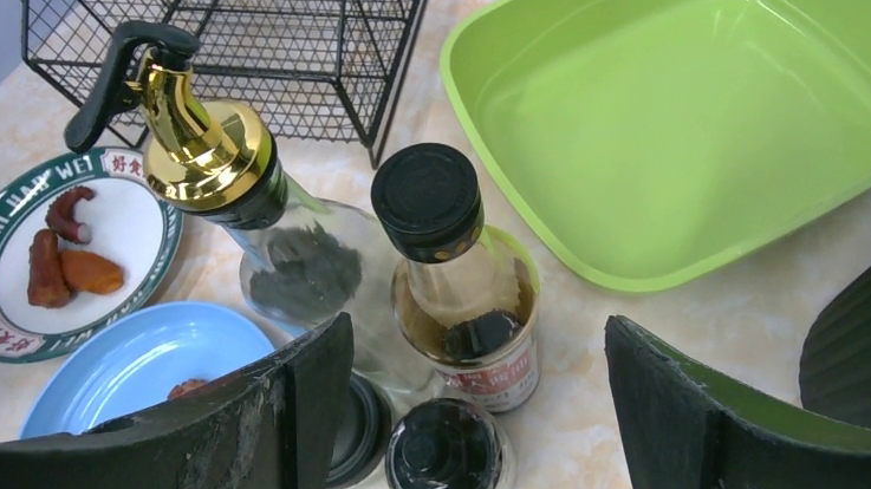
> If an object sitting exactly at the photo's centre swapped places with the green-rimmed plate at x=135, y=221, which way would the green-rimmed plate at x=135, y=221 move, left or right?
right
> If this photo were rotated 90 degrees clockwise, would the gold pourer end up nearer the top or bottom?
top
